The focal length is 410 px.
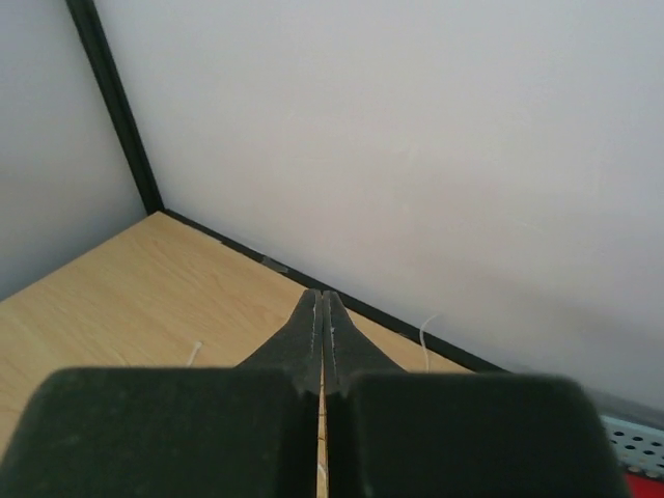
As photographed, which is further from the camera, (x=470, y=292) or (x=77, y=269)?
(x=77, y=269)

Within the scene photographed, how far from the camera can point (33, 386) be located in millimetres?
511

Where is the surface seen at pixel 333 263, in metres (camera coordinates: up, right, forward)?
(-0.017, -0.001, 0.615)

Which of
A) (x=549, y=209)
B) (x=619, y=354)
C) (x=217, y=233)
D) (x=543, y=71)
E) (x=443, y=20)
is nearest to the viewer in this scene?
(x=543, y=71)

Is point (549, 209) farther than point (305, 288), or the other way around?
point (305, 288)

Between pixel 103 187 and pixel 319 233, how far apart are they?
0.445 meters

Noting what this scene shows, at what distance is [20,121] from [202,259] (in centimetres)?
33.9

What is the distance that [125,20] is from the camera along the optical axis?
1.925 ft

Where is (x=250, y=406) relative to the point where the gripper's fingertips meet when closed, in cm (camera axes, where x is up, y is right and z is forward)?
(0.6, -0.1, -11.7)

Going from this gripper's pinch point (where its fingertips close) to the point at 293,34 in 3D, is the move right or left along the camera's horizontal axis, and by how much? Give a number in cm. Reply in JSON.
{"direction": "left", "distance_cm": 3.9}

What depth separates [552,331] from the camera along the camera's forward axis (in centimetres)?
45.0

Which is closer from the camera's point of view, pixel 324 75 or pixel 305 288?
pixel 324 75

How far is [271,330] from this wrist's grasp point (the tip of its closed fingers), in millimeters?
434

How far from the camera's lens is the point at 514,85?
1.096ft

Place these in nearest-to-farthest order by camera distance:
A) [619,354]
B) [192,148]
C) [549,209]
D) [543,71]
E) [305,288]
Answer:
[543,71] < [549,209] < [619,354] < [305,288] < [192,148]

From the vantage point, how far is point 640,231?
0.339 meters

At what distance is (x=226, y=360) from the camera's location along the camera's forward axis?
0.531 meters

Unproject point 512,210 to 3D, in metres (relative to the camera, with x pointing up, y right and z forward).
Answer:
(0.041, 0.174, 0.397)

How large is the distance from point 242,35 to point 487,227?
13.99 inches

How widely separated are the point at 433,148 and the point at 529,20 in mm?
137

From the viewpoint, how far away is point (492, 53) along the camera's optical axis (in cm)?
33.0

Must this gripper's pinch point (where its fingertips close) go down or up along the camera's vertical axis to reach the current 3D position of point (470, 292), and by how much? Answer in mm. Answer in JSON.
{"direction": "down", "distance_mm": 31}

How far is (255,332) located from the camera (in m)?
0.565

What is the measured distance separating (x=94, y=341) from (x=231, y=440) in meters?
0.632

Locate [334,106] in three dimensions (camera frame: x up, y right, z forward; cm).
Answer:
(16.2, 0.0, 45.3)

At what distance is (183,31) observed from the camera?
1.736 feet

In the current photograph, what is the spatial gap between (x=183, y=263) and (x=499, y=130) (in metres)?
0.528
